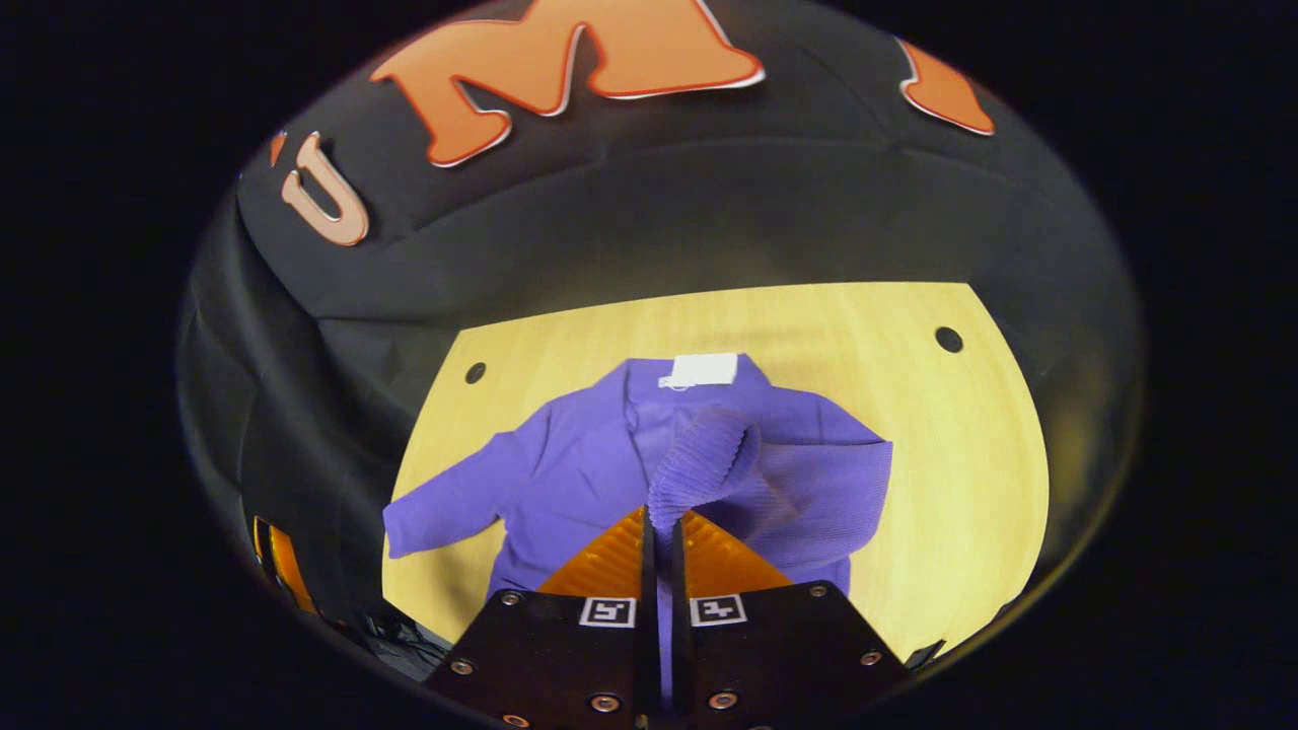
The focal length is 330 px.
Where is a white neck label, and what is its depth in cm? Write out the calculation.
Position in the image: (700, 369)
Edges: (671, 372), (738, 369)
Size in pixels = √((738 − 671)² + (372 − 369)²) = 67 px
Real size ≈ 9.2 cm
Distance = focal length × real size / size in pixels = 330 × 9.2 / 67 = 45.3 cm
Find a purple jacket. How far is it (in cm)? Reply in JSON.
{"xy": [599, 460], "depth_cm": 39.2}
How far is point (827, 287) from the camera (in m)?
0.493
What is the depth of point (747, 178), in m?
0.292
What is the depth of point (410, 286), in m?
0.485
